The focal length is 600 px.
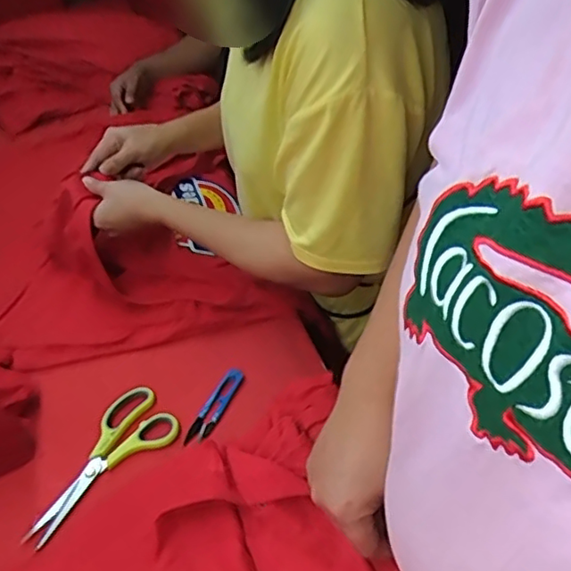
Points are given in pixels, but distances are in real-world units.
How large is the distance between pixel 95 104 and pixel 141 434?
81.7 centimetres

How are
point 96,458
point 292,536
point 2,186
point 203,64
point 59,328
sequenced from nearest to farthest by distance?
point 292,536 → point 96,458 → point 59,328 → point 2,186 → point 203,64

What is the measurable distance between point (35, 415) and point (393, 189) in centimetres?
45.4

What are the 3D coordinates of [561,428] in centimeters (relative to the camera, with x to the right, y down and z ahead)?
(9.8, 5.1, 21.4)

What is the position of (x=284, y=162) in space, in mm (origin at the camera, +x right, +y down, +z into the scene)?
(-1, -121, 595)

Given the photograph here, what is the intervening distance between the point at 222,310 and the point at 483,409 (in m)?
0.53

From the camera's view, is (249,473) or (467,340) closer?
(467,340)

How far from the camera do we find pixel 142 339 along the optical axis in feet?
2.41

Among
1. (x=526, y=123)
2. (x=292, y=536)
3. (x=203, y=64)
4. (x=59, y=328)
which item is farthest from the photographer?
(x=203, y=64)

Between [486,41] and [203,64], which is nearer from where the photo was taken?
[486,41]

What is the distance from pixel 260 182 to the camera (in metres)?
0.67

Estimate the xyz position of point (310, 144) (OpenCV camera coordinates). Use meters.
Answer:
(0.023, -0.129, 0.552)

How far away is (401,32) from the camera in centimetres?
50.7

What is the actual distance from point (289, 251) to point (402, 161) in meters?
0.17

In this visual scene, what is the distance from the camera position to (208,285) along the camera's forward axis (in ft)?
2.54

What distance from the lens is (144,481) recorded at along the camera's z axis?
0.56m

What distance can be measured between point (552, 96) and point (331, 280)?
0.43 metres

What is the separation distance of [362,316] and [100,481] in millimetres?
380

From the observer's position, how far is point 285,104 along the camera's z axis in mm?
574

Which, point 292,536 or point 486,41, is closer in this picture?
point 486,41

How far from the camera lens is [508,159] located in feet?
0.78

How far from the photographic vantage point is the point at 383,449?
465mm

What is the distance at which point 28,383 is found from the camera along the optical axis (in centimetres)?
68.5
